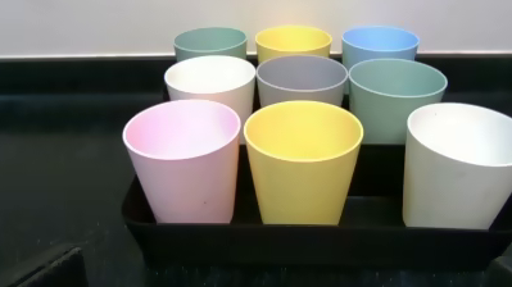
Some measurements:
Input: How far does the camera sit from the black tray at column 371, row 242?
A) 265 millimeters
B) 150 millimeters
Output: A
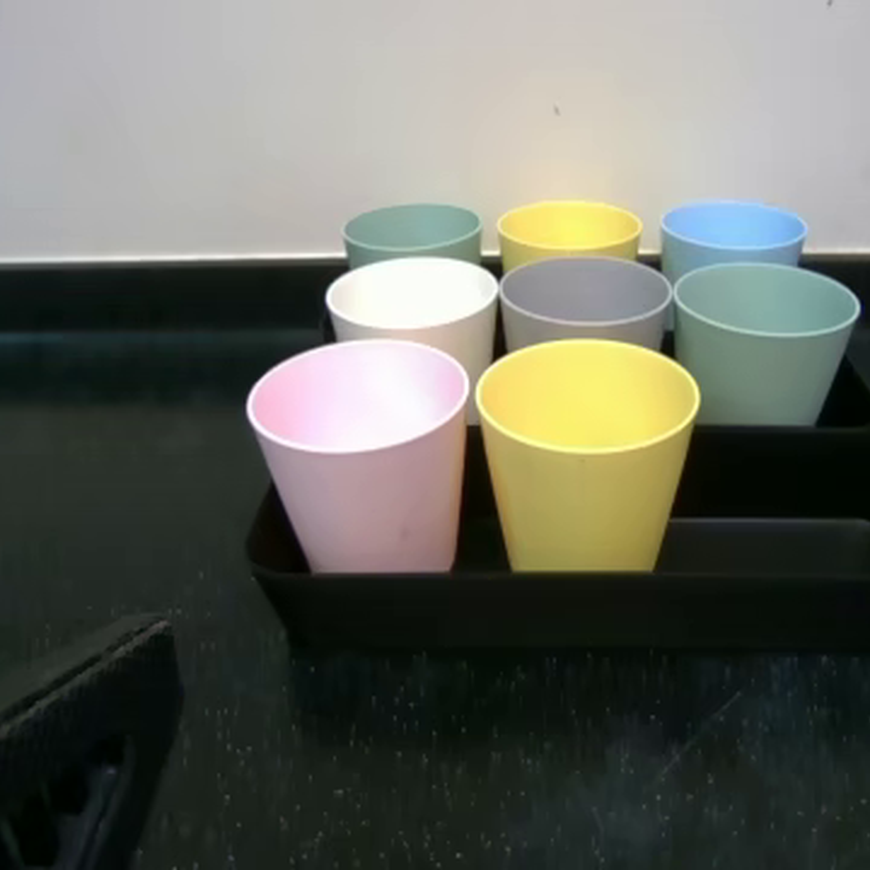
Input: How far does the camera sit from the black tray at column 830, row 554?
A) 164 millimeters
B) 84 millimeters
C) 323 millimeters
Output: C
